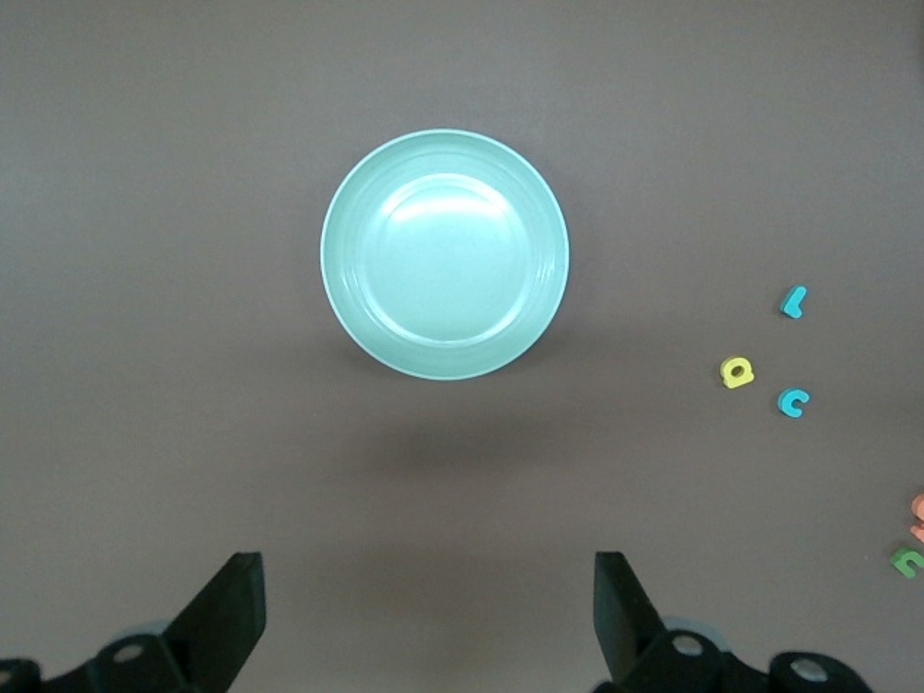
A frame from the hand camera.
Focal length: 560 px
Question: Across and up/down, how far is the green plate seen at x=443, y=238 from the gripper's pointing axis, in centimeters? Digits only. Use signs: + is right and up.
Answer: [-0.9, 13.0]

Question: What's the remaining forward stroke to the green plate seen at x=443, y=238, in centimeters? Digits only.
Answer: 31.2

